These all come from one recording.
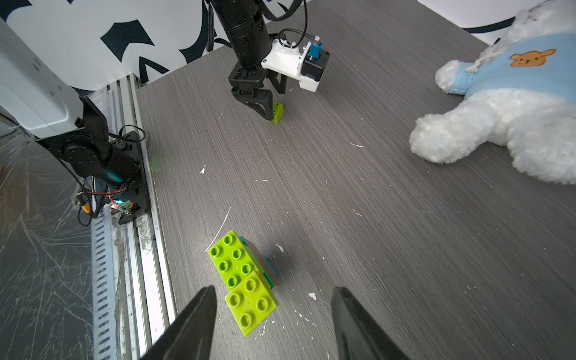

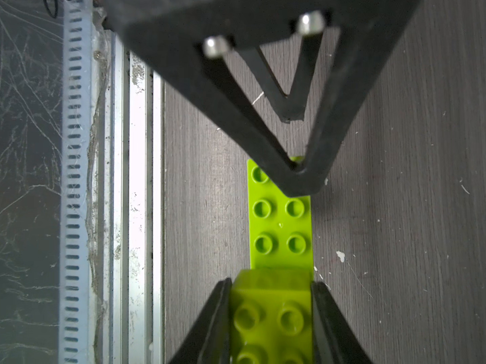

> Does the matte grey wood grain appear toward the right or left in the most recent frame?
right
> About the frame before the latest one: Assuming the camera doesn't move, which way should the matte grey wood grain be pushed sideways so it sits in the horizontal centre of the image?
left
